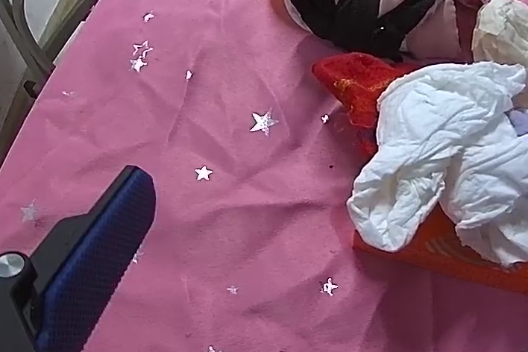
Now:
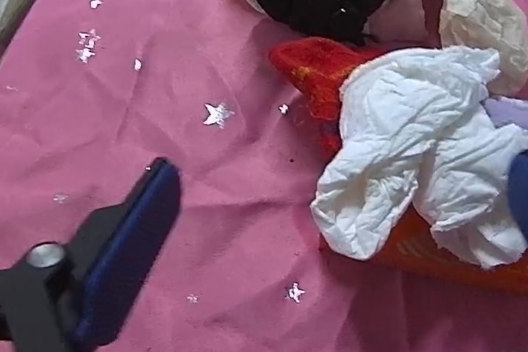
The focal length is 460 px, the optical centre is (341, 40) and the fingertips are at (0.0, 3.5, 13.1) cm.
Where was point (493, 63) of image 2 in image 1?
[519, 78]
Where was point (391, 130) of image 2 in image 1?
[422, 136]
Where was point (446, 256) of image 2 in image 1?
[470, 254]
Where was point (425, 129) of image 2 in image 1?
[453, 135]
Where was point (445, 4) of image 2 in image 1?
[478, 23]
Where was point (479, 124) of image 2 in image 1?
[504, 132]
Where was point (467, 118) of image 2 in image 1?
[492, 127]
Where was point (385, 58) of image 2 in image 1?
[420, 72]
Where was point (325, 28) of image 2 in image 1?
[365, 45]
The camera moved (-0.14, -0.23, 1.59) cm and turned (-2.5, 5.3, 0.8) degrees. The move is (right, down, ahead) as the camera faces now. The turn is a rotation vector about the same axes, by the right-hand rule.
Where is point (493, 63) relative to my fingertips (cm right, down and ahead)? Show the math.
Same point in image 1: (519, 78)
Lens distortion: too large to triangulate
Estimated depth ≈ 16.9 cm
Right of the camera ≈ 5.8 cm
Down from the camera ≈ 0.9 cm
Offset = (right, down, depth) - fingertips = (5.8, 0.9, 16.9) - (0.0, 3.5, 13.1) = (5.8, -2.6, 3.8) cm
Between the fingers? no
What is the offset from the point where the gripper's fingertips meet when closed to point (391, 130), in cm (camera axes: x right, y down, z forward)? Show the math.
Same point in image 1: (422, 136)
Lens distortion: small
With the camera's turn undone = (422, 136) rotated by (2.5, -5.3, -0.8) degrees = (379, 113)
Shift in y = 113 - 130 = -17 px
Pixels from centre = 113 - 40 = 73 px
Depth = (focal length · move down - pixels from centre · move ahead) / shift = (460 · (-0.23) - 73 · 1.59) / (-17) = (-105.8 - 116.07) / (-17) = -221.87 / (-17) = 13.1 cm
Right of the camera = (x - centre x) · depth / focal length = (391 - 341) · 13.1 / 460 = 1.4 cm
Down from the camera = (y - centre y) · depth / focal length = (130 - 40) · 13.1 / 460 = 2.6 cm
Offset = (right, down, depth) - fingertips = (1.4, 2.6, 13.1) - (0.0, 3.5, 13.1) = (1.4, -0.9, 0.0) cm
Between the fingers? yes
